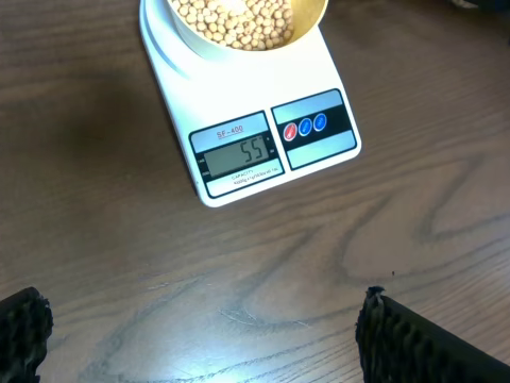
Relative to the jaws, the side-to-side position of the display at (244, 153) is 1.2in right.
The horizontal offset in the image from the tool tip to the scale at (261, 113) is 1.7in right.
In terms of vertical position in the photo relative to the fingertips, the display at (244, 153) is further up.
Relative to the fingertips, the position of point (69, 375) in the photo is lower.
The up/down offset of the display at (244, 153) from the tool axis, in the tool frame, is 0.9in down.
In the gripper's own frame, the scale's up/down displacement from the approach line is 0.2in up.
